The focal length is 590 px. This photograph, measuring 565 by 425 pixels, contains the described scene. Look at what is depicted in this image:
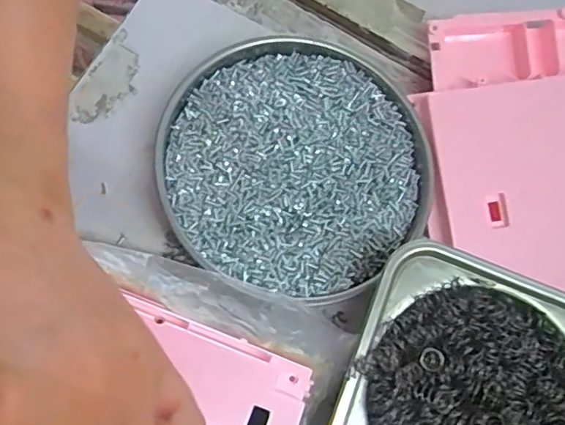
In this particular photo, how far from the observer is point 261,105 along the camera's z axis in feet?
0.964

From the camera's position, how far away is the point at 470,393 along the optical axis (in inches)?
9.55

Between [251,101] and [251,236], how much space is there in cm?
6.7

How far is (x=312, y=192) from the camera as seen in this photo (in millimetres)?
300

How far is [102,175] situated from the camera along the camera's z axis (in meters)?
0.293

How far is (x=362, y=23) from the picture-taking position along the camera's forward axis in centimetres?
33.1

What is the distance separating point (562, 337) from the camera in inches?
10.17

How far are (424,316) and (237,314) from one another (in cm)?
8.2

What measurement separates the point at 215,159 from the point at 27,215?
0.388 feet

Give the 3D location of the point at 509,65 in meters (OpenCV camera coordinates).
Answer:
(0.126, -0.081, 0.325)

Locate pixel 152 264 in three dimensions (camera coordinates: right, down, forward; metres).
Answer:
(-0.058, 0.023, 0.260)

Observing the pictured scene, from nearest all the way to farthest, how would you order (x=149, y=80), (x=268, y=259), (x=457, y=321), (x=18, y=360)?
(x=18, y=360) < (x=457, y=321) < (x=268, y=259) < (x=149, y=80)

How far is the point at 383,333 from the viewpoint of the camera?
0.252 meters

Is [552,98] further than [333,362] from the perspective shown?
Yes

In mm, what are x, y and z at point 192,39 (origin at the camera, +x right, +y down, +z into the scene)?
(-49, -95, 323)

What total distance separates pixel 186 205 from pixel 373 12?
0.514 ft

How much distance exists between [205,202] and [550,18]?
21.4 centimetres

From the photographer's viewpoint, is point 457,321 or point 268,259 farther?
point 268,259

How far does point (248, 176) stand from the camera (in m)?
0.292

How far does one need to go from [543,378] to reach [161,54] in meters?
0.245

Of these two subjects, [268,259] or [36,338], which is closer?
[36,338]

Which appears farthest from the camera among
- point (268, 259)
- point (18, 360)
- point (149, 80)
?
point (149, 80)

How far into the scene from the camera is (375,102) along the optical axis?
1.009 feet
